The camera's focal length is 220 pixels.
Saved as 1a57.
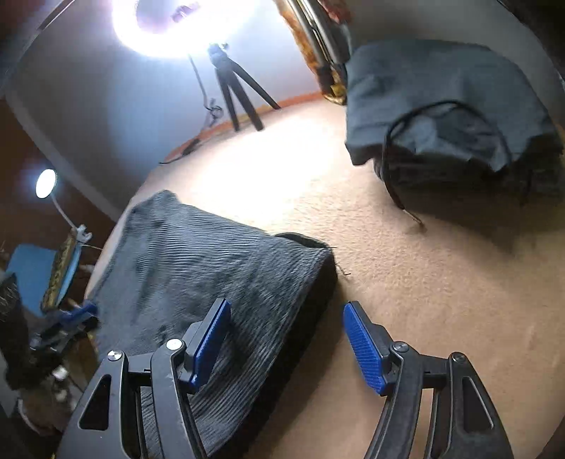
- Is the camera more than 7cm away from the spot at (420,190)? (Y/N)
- Y
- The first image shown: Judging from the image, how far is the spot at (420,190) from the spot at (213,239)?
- about 19.5cm
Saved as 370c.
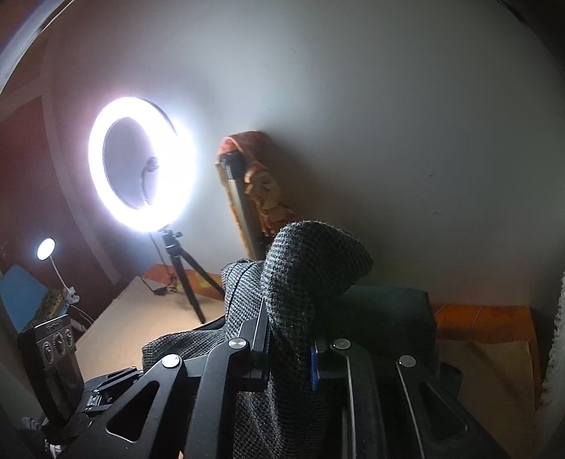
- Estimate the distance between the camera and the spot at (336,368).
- about 7.3cm
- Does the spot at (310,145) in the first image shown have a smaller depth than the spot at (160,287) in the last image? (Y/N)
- Y
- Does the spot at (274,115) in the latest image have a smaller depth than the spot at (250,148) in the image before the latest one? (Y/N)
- Y
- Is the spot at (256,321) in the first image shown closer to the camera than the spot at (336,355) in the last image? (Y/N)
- N
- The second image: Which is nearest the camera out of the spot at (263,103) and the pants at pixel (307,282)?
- the pants at pixel (307,282)
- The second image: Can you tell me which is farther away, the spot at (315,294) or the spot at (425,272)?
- the spot at (425,272)
